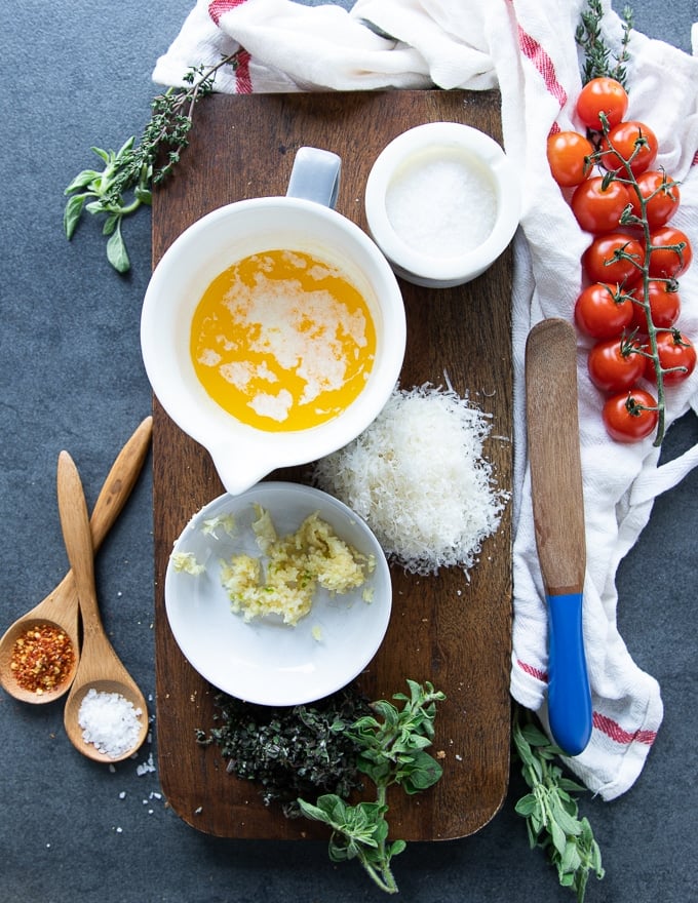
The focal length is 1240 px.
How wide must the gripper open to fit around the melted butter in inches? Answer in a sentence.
It measures about 3.7 inches.
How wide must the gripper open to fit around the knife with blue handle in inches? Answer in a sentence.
It measures about 1.0 inches.
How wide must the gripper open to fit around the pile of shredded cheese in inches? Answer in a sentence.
It measures about 4.0 inches.
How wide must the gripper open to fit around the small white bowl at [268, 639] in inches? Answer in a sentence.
It measures about 4.7 inches.
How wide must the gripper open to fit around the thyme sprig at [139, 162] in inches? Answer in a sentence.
It measures about 1.7 inches.
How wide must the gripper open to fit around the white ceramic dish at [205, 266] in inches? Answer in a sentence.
It measures about 5.1 inches.
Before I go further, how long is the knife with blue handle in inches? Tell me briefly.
Estimated 9.4 inches.
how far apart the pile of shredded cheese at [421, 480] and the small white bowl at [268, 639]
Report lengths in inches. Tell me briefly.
Roughly 4.8 inches in a straight line.
